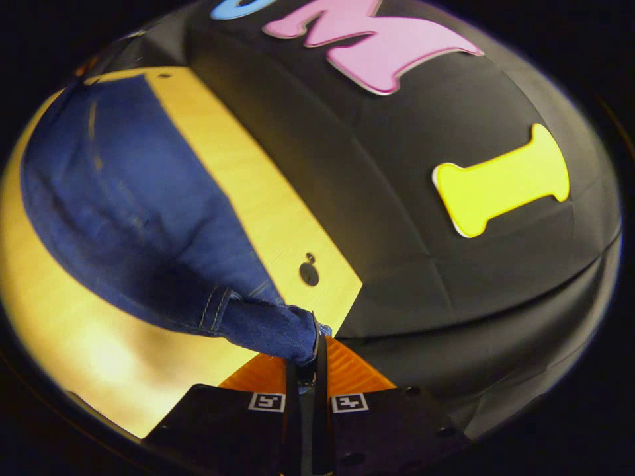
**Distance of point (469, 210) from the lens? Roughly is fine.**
30 cm

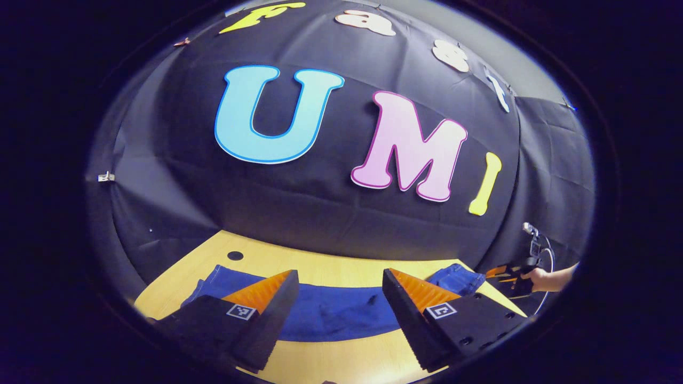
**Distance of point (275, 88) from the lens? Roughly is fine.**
34 cm

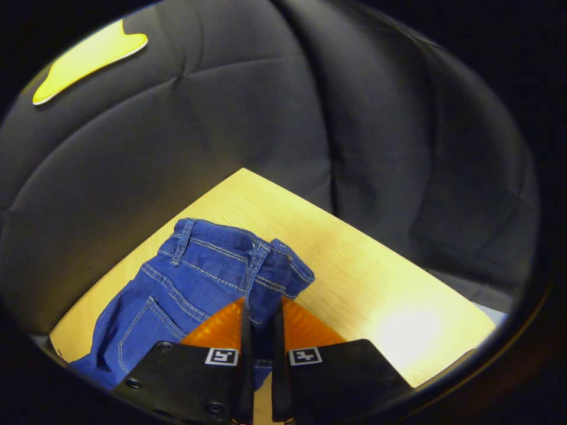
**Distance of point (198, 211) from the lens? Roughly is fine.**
32 cm

